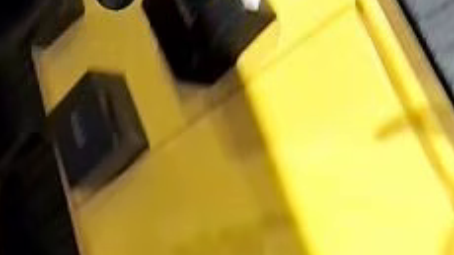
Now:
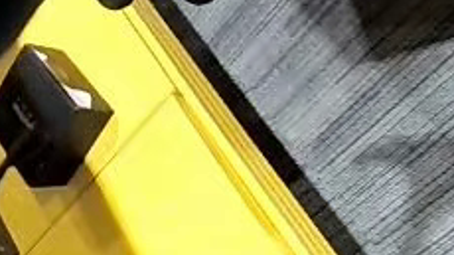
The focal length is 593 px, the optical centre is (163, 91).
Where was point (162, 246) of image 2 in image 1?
[310, 162]
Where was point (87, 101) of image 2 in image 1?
[255, 1]
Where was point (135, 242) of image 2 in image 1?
[279, 152]
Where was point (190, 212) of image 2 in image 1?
[349, 134]
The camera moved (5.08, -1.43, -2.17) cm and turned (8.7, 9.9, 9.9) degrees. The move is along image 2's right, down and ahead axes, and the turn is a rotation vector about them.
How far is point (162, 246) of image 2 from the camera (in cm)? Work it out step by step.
In image 1: (310, 162)
Lens distortion: small
With the camera's turn undone = (310, 162) rotated by (-8.7, -9.9, -9.9) degrees = (225, 234)
Parallax in x = 225 - 162 = 63 px
Pixels from centre = 225 - 163 = 62 px
Depth = (focal length · move right - pixels from centre · move ahead) / parallax = (593 · 5.08 - 62 · (-2.17)) / 63 = (3012.44 - (-134.54)) / 63 = 3146.98 / 63 = 50.0 cm
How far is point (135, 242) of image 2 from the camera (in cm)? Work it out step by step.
In image 1: (279, 152)
Lens distortion: small
With the camera's turn undone = (279, 152) rotated by (-8.7, -9.9, -9.9) degrees = (194, 230)
Parallax in x = 194 - 135 = 59 px
Pixels from centre = 194 - 163 = 31 px
Depth = (focal length · move right - pixels from centre · move ahead) / parallax = (593 · 5.08 - 31 · (-2.17)) / 59 = (3012.44 - (-67.27)) / 59 = 3079.71 / 59 = 52.2 cm
